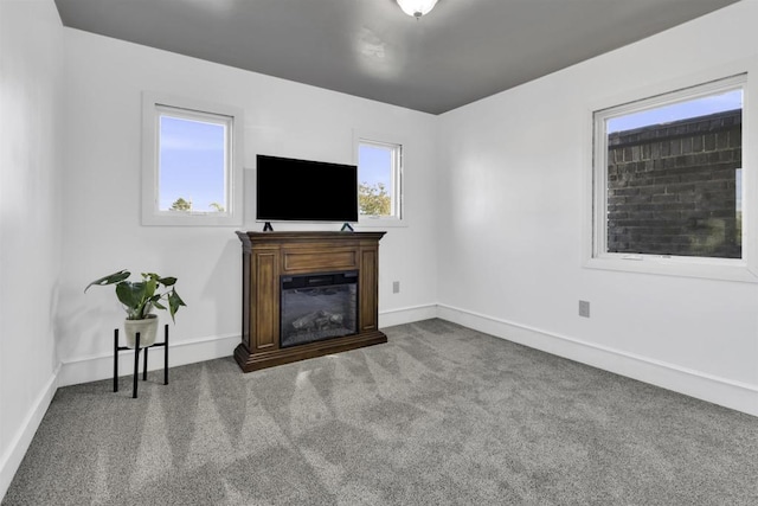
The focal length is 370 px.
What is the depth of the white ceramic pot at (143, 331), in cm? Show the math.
Edge pixels: (148, 315), (148, 346)
Actual size ≈ 21.1 cm
Size in the image = 346 - 315 = 31 px
Distance = focal length · actual size / size in the image = 370 · 21.1 / 31 = 251.8 cm
